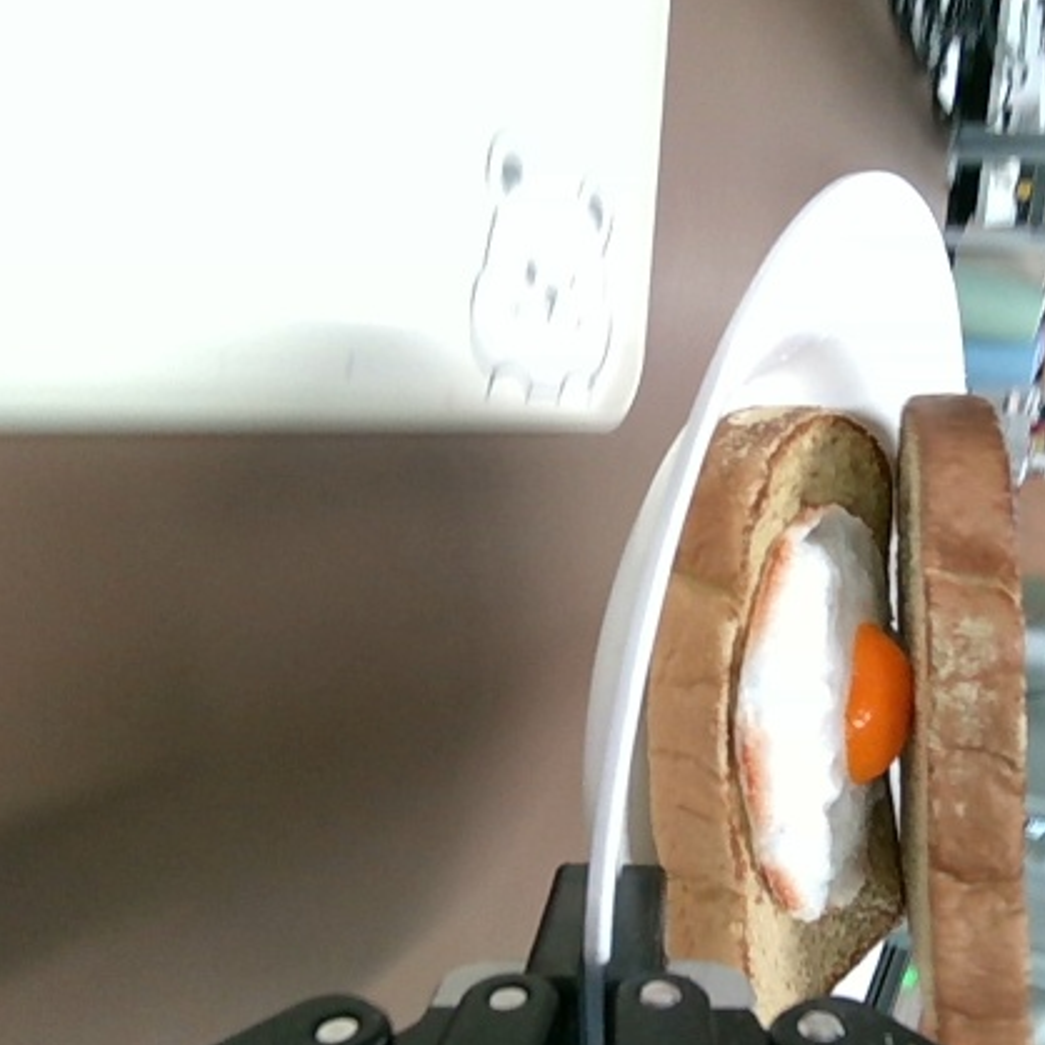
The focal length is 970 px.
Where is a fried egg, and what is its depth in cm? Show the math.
Position in the image: (873, 698)
Endpoints: (821, 508), (821, 913)
Size in the image = 913 − 508 = 405 px
Physical size ≈ 8.8 cm
Distance from the camera = focal length × physical size / size in the image = 970 × 8.8 / 405 = 21.1 cm
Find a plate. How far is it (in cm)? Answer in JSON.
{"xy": [791, 371], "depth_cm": 22.3}
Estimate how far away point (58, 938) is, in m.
0.235
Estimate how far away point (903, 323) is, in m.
0.243
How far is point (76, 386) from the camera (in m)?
0.217
